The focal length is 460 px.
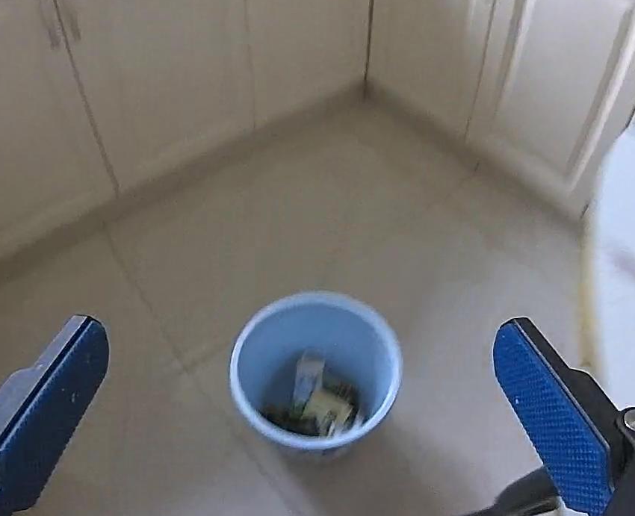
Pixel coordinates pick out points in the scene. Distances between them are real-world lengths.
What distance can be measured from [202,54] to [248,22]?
0.13 metres

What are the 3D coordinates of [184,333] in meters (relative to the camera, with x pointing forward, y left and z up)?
(0.948, 0.279, -0.165)

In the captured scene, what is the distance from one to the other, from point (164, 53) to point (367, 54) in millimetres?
668

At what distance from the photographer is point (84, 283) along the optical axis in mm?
1002

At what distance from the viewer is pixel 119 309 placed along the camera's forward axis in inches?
38.11

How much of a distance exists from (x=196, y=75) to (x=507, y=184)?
882 mm

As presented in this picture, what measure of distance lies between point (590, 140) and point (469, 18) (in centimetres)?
41.1

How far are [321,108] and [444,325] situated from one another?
2.463 feet

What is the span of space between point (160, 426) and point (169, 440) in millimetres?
35

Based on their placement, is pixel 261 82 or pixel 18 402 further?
pixel 261 82

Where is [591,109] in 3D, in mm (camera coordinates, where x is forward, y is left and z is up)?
(845, -606, 301)

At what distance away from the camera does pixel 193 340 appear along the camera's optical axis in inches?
37.00

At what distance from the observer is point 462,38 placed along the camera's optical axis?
3.315ft

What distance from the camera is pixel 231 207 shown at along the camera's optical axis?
3.824ft

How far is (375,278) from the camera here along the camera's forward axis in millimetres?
1046

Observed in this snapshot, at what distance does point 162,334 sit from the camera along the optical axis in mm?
940

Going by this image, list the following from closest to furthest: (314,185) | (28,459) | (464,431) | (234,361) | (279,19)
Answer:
(28,459)
(234,361)
(464,431)
(279,19)
(314,185)

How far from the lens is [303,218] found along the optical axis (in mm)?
1151

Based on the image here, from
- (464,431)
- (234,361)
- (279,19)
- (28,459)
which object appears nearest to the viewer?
(28,459)

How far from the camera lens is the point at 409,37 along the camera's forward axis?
1145mm

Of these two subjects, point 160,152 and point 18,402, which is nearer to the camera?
point 18,402

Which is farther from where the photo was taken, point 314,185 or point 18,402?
point 314,185

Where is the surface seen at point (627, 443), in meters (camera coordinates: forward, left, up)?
(0.068, -0.058, -0.038)
